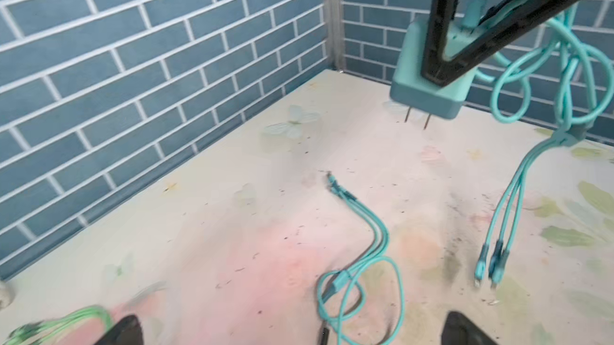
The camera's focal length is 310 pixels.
Operator: Would a 10 inches advance of the TCP along its approach vector fall short of the square teal plastic charger block? Write 1 for yes and 0 for no.
Robot: 0
Operator: how far sideways is the square teal plastic charger block from the tool tip
Use inches.
Robot: 3.0 to the right
Operator: Where is the square teal plastic charger block vertically relative to where my hand is pointing, in the wrist camera image (inches)?
Robot: 1.2 up
